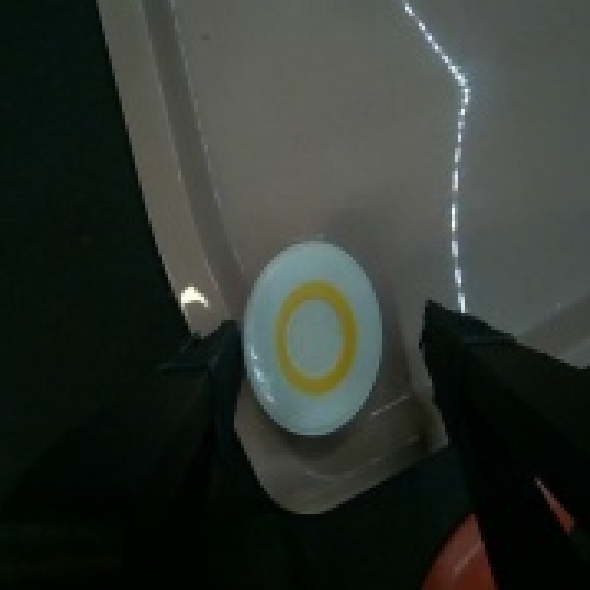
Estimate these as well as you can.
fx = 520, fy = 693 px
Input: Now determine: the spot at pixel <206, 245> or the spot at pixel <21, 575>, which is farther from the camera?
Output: The spot at pixel <206, 245>.
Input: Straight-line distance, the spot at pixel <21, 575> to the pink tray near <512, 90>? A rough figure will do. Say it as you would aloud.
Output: One hundred eighty-five millimetres.
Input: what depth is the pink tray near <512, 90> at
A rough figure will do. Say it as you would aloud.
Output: One hundred eighty-six millimetres.
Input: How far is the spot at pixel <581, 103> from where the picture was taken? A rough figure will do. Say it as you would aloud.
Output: One hundred eighty-seven millimetres.
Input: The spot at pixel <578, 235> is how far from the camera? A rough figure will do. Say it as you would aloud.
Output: One hundred eighty-eight millimetres.
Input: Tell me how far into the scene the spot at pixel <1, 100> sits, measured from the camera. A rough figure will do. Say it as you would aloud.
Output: One hundred eighty-two millimetres.
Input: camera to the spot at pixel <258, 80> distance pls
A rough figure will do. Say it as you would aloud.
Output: One hundred eighty-four millimetres.
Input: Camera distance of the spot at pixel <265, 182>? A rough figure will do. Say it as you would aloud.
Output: One hundred eighty-five millimetres.
